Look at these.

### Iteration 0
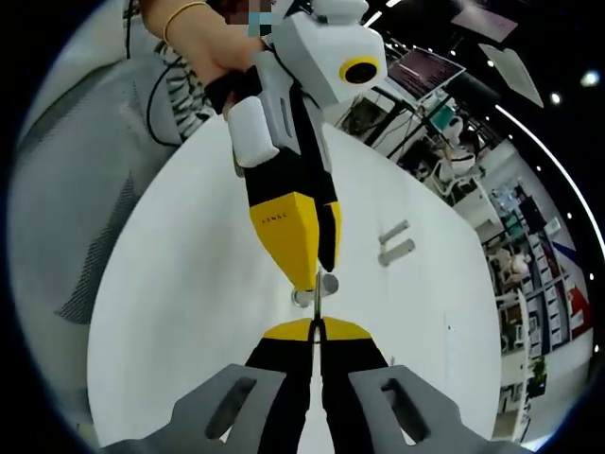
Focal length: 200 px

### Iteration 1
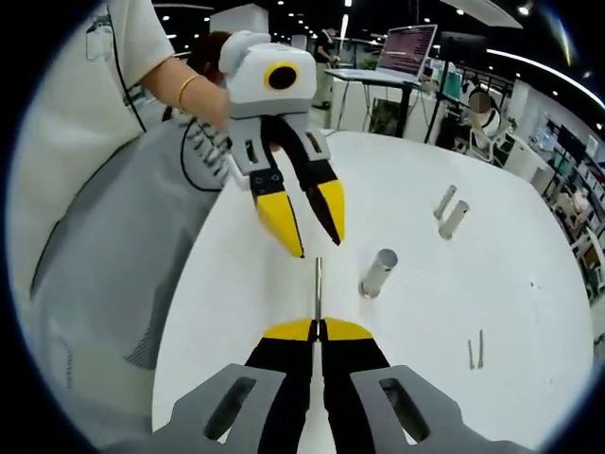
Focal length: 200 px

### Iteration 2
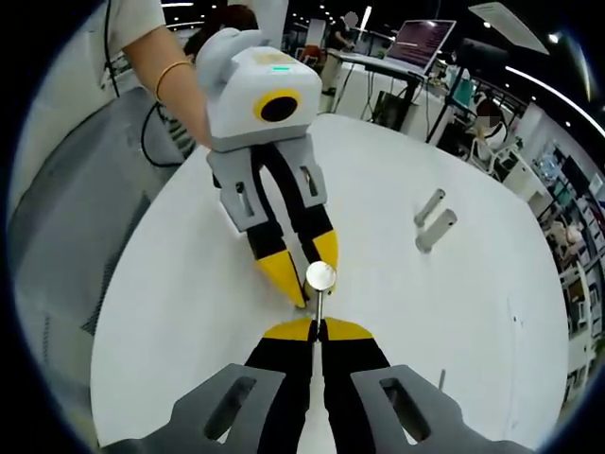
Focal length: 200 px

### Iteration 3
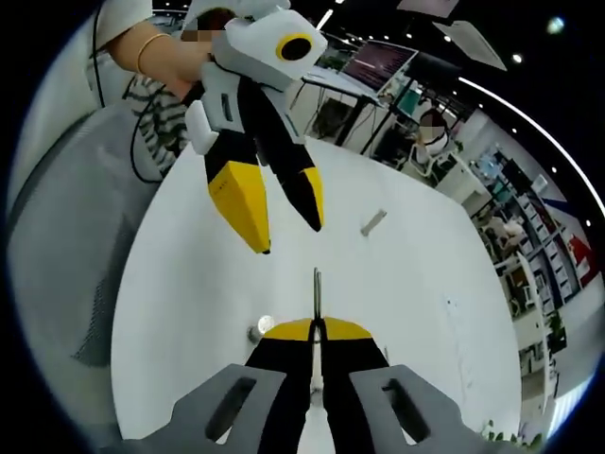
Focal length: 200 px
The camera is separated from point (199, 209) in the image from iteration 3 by 10.2 in.
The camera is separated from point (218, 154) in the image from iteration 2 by 4.8 in.
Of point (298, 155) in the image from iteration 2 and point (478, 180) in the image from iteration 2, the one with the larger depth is point (478, 180) in the image from iteration 2.
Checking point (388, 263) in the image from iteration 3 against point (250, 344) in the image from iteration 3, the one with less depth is point (250, 344) in the image from iteration 3.
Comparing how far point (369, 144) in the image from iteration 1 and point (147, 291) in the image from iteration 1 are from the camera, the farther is point (369, 144) in the image from iteration 1.
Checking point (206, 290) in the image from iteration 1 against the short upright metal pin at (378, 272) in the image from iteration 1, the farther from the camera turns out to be point (206, 290) in the image from iteration 1.
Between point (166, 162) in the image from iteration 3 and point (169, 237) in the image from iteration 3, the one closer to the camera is point (169, 237) in the image from iteration 3.
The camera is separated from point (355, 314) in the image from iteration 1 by 7.5 in.
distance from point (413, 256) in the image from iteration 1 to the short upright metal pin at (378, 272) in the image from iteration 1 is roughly 4.1 in
